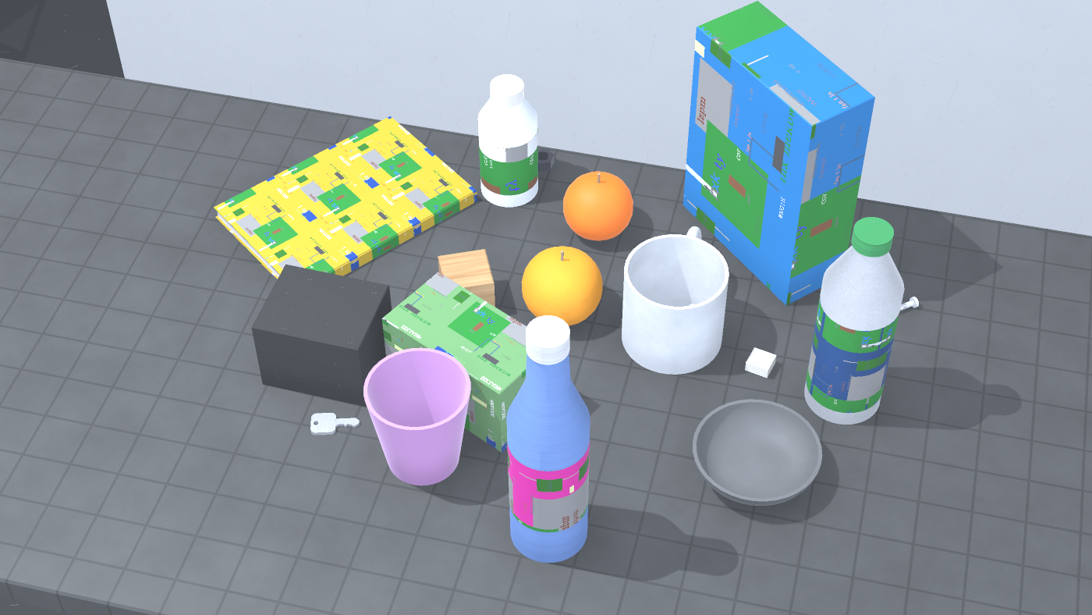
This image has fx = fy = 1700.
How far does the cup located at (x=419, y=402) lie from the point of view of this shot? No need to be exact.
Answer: 1.4m
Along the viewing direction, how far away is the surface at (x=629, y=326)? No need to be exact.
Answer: 1.4m
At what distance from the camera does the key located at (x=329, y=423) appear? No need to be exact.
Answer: 1.4m
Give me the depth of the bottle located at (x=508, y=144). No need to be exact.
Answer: 1.5m
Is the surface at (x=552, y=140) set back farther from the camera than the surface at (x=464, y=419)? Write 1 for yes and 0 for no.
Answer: 1
